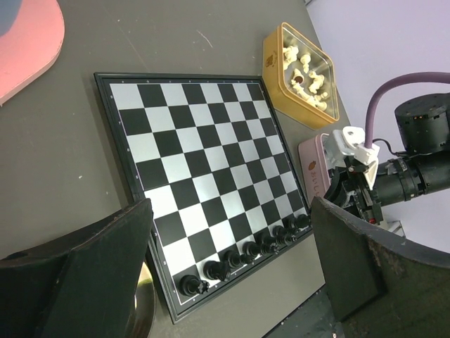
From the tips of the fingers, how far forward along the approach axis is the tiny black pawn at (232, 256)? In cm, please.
6.8 cm
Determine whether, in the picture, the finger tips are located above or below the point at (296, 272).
above
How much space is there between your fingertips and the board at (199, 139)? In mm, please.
266 mm
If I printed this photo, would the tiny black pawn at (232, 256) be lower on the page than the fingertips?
yes
